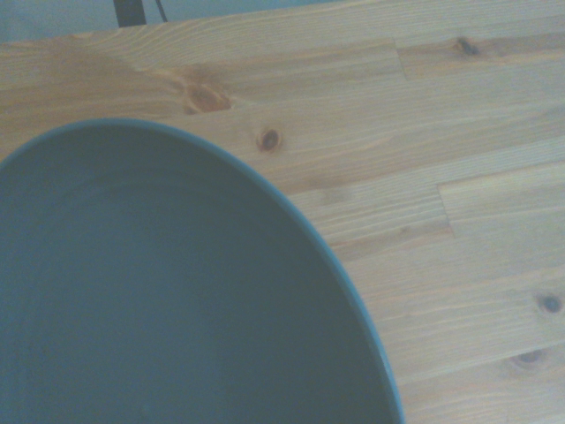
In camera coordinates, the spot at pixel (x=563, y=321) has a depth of 0.403m.
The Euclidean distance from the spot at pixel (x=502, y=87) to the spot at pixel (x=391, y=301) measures 0.218m.
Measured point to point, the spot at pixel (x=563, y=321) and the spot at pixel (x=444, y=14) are 0.278m apart.
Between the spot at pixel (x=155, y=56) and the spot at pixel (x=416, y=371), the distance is 0.313m.
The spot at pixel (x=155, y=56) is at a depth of 0.433m.
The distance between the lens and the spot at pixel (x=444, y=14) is 0.480m.
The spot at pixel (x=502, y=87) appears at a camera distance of 0.464m.
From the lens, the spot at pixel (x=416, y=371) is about 0.378m away.
